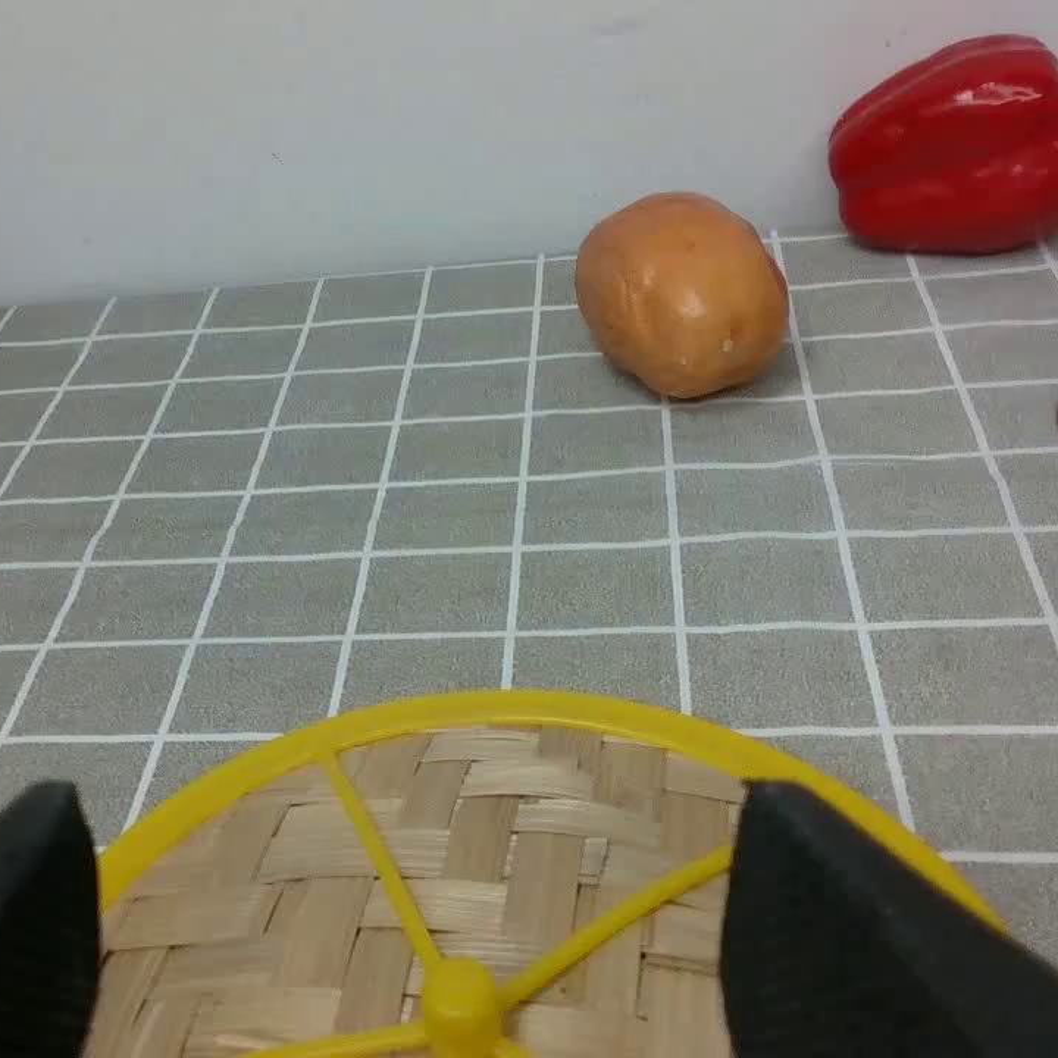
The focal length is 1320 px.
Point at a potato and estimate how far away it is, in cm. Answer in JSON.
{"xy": [682, 294], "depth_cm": 44.5}
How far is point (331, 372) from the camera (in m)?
0.538
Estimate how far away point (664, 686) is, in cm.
36.3
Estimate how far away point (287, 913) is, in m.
0.270
